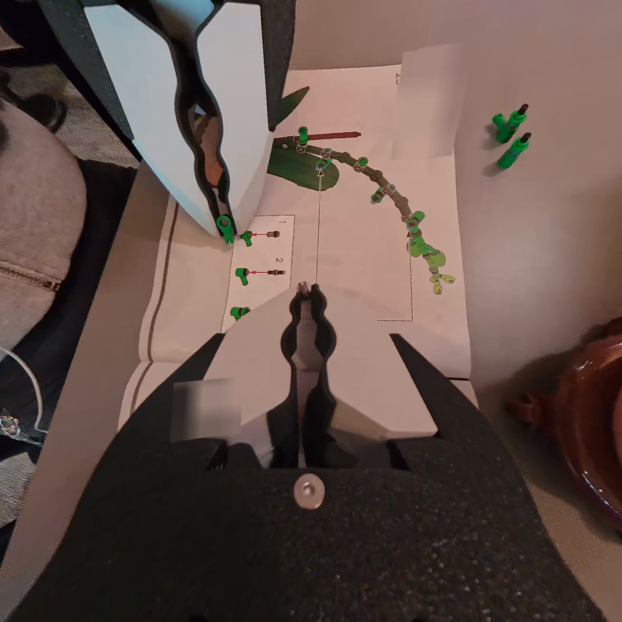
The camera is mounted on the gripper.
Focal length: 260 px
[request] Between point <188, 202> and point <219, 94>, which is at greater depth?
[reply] Of point <188, 202> and point <219, 94>, the one sitting further away is point <188, 202>.
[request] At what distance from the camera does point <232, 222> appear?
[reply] The z-distance from the camera to point <232, 222> is 148 mm.
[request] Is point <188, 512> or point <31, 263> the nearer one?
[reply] When point <188, 512> and point <31, 263> are compared by distance to the camera, the closer is point <188, 512>.
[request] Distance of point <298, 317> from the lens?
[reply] In this image, the depth of point <298, 317> is roughly 118 mm.
